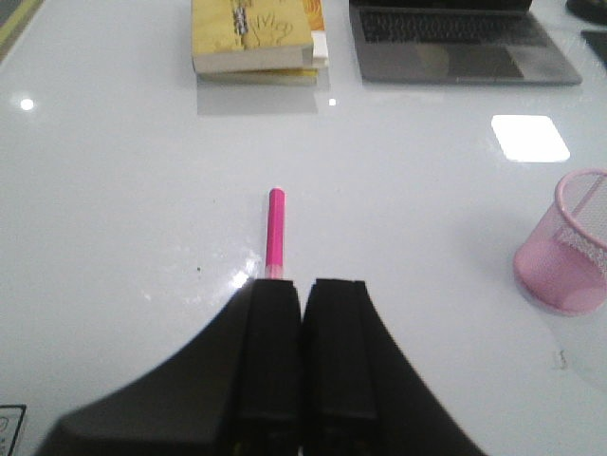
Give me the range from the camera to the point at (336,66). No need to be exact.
0.64 m
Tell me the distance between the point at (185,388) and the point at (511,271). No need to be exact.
0.42 m
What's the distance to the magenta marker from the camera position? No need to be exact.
0.44 m
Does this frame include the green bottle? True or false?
false
